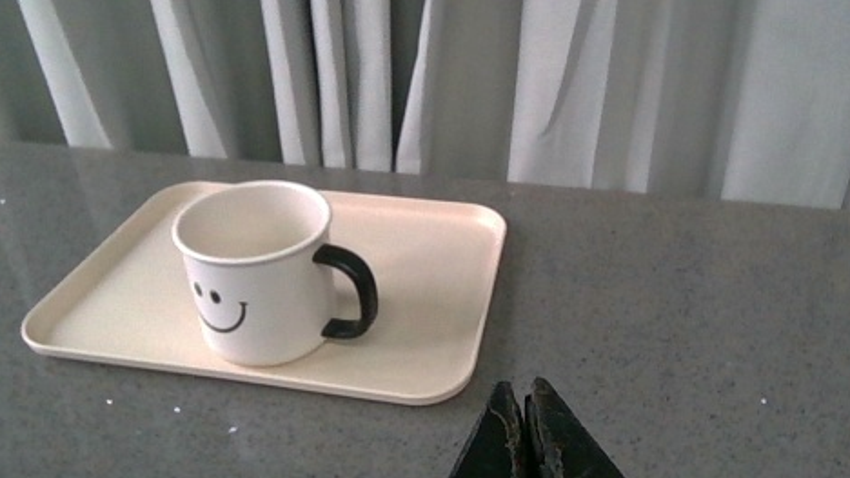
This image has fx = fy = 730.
What's the actual width across the mug at pixel column 251, row 239? Use mm. 90 mm
